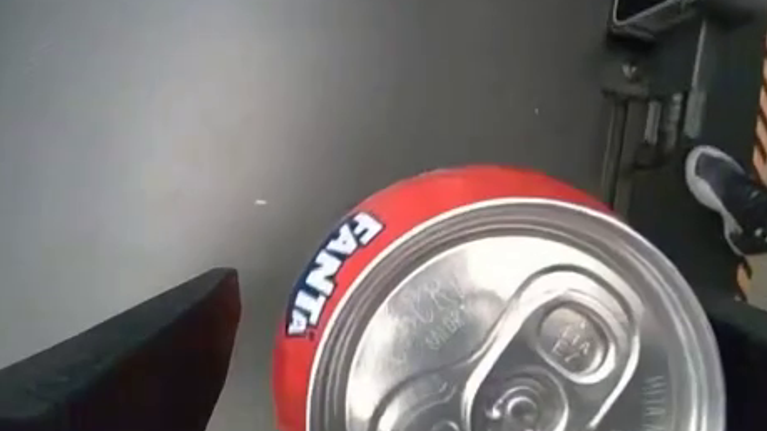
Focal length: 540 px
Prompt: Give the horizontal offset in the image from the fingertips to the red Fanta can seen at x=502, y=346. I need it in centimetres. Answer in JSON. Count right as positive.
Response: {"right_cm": 0.4}

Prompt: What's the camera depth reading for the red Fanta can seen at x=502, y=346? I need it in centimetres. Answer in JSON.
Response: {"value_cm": 6.7}

